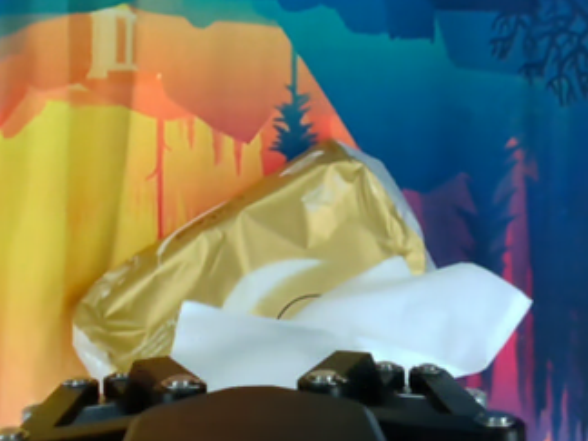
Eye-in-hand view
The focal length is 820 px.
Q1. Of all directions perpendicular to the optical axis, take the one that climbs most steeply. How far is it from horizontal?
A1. 8°

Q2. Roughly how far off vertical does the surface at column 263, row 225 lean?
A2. 73°

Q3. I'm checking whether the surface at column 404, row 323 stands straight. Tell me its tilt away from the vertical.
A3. 52°

